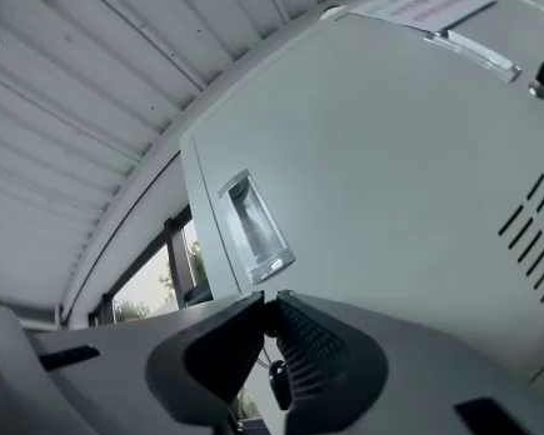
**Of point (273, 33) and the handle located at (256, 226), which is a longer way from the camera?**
It would be point (273, 33).

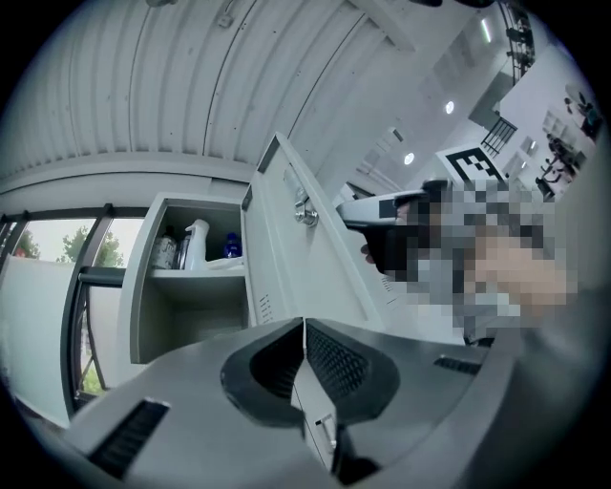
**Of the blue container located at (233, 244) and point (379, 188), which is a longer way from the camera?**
It would be point (379, 188).

